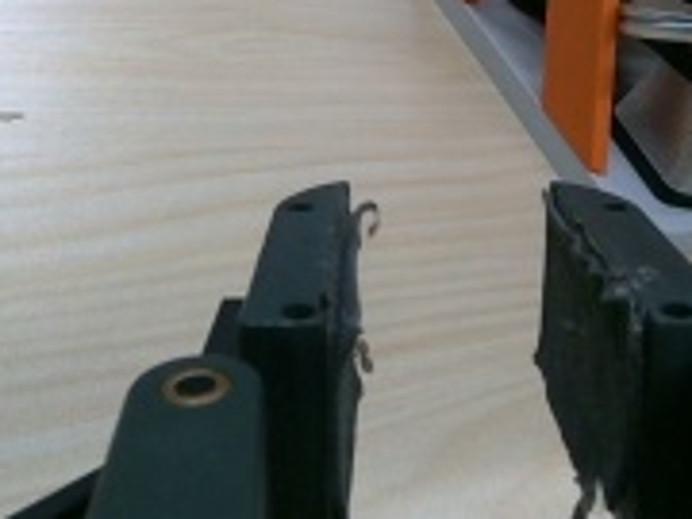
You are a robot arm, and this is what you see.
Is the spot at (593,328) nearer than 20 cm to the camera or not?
Yes.

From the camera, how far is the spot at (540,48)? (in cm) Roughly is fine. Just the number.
34

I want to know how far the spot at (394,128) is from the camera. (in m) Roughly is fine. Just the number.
0.30

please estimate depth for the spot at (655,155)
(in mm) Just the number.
298

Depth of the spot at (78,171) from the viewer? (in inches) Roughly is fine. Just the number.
9

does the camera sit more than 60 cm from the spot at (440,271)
No.

